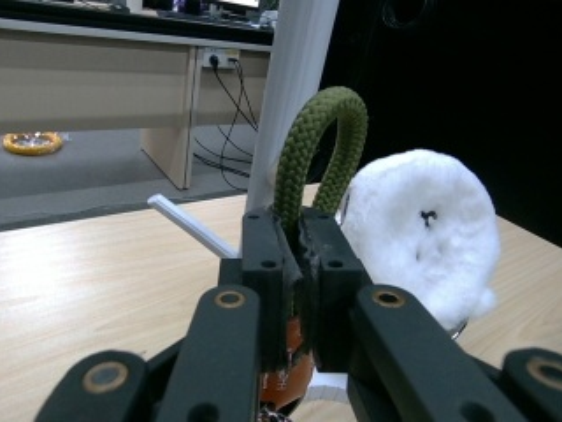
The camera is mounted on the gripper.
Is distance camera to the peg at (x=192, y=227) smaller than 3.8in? No
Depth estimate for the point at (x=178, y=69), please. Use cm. Approx. 144.8cm
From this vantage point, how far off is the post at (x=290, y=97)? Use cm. Approx. 14.2cm
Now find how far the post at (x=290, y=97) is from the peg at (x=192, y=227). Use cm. Approx. 7.6cm
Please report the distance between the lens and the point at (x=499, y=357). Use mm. Approx. 363mm
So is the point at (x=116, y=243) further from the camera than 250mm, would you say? Yes
